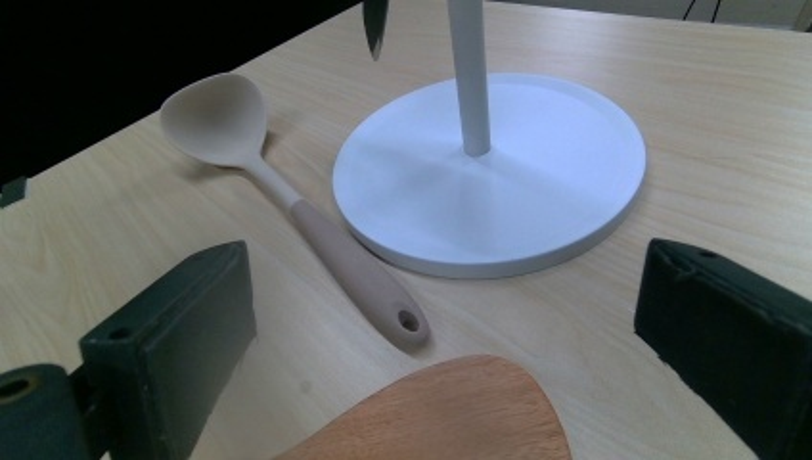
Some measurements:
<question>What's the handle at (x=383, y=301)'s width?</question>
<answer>Around 25 millimetres</answer>
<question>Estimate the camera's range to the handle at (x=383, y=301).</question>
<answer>Around 212 millimetres</answer>
